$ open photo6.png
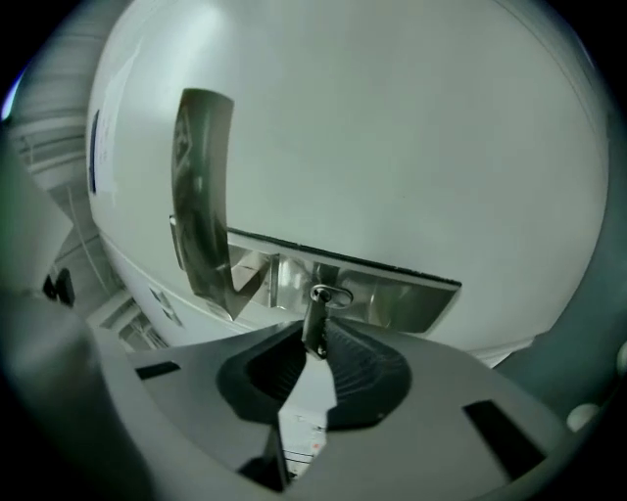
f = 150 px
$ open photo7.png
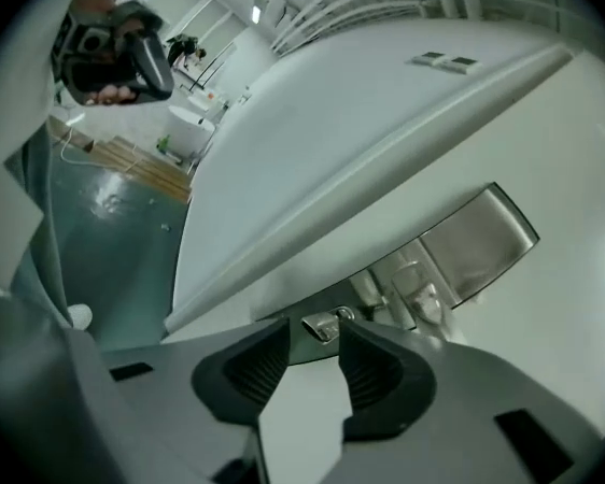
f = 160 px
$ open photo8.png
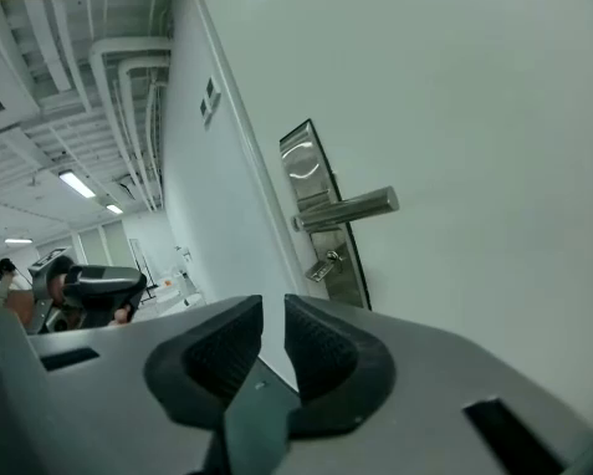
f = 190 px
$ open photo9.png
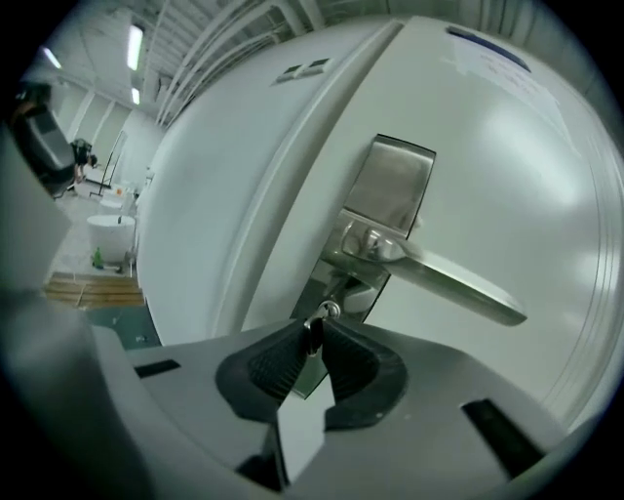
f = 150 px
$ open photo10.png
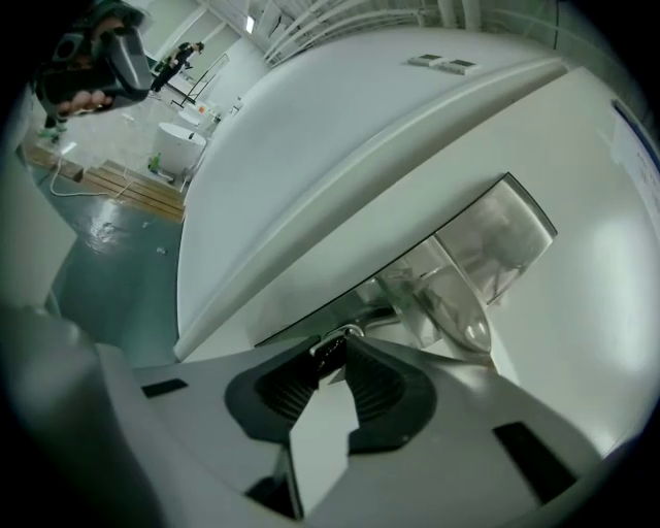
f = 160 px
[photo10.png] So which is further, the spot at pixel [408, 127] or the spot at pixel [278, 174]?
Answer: spot at pixel [278, 174]
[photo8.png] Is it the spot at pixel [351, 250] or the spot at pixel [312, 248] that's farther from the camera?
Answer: spot at pixel [312, 248]
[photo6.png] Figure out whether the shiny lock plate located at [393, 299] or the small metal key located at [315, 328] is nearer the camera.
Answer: small metal key
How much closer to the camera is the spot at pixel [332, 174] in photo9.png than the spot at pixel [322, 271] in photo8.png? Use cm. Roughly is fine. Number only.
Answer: 16
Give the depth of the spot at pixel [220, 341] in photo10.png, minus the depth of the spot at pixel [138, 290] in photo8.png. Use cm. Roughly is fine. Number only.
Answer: 5
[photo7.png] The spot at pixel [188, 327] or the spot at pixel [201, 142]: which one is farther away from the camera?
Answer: spot at pixel [201, 142]
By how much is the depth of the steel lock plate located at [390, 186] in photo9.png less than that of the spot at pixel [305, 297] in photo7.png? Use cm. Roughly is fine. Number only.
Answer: 5
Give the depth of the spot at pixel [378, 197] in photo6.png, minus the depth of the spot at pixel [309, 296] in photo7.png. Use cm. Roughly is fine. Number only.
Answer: -7
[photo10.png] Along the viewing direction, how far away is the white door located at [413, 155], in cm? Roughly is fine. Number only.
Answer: 16
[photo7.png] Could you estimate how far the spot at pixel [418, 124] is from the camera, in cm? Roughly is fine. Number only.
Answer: 19
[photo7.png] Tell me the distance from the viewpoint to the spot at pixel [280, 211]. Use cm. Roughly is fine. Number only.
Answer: 34
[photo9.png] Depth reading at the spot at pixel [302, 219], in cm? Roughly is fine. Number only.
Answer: 16
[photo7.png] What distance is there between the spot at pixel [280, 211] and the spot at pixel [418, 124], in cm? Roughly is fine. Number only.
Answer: 30
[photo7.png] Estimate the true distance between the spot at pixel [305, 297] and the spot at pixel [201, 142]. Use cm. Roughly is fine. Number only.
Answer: 295
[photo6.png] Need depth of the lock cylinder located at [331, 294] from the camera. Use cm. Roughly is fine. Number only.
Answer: 14
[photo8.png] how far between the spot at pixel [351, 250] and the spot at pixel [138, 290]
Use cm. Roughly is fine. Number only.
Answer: 28
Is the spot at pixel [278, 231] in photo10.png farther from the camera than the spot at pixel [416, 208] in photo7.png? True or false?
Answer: True.
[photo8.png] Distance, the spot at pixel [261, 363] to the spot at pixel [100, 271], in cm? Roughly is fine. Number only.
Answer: 142
